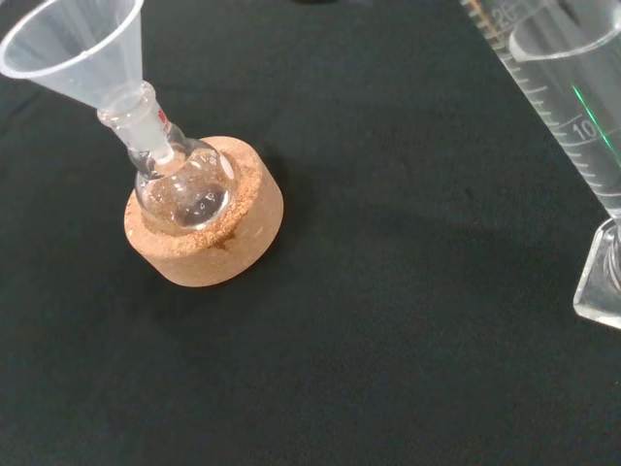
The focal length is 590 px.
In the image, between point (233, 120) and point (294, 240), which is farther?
point (233, 120)

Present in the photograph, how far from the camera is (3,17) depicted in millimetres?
616

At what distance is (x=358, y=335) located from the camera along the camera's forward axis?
26.1 cm

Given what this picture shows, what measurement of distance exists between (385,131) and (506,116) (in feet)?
0.207

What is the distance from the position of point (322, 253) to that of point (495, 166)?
0.094 m

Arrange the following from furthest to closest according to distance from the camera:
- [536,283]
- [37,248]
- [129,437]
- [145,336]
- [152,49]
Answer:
[152,49], [37,248], [145,336], [129,437], [536,283]

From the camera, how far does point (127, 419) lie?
0.276m

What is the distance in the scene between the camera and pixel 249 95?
0.391m

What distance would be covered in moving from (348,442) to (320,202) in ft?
0.417

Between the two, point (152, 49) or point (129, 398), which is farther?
point (152, 49)

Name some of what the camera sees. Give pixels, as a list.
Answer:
- clear graduated cylinder (572, 108)
- clear funnel (77, 47)
- clear round-bottom flask (185, 189)
- cork ring stand (209, 230)

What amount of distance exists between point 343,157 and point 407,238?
7.0 cm

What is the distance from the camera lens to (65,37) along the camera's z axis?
0.253 metres

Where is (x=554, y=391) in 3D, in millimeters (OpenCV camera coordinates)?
(89, 58, 220)

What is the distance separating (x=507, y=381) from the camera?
228 millimetres

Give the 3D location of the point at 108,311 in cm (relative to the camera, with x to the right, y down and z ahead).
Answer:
(-11.0, 4.2, 32.0)

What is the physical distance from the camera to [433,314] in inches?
10.02

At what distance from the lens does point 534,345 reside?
0.232 m
